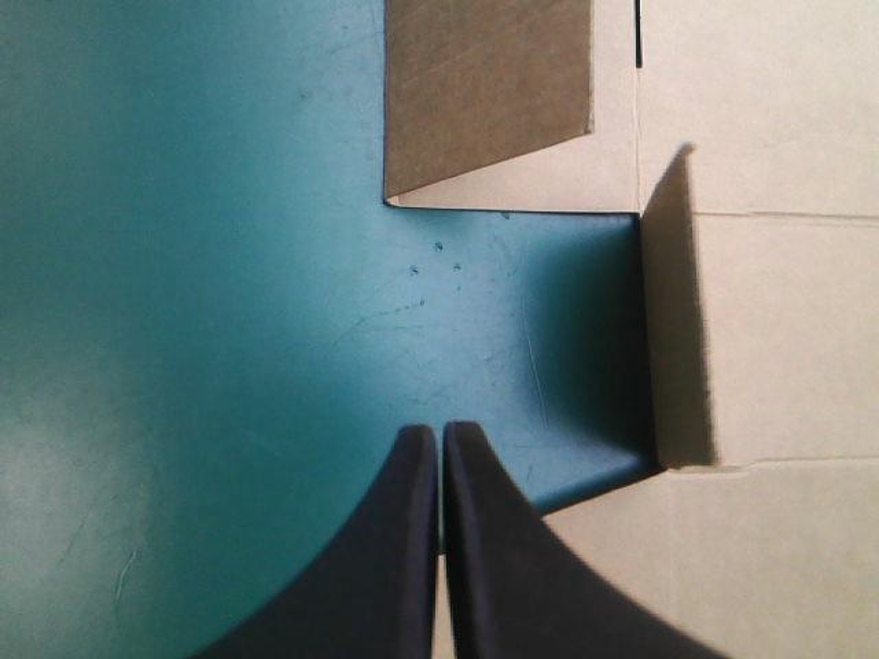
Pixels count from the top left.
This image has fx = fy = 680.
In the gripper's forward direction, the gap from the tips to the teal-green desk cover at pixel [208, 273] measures 139 mm.
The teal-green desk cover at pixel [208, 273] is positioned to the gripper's left.
